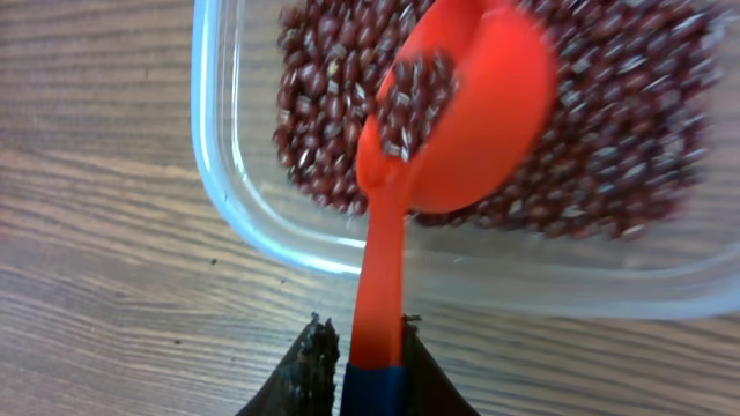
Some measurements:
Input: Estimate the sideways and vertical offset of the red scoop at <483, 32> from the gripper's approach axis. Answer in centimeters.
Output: 3.7 to the right / 7.2 up
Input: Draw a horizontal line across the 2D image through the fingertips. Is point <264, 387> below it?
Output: yes
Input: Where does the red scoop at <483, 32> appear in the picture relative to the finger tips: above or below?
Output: above
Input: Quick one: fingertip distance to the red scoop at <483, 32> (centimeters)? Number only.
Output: 10.0
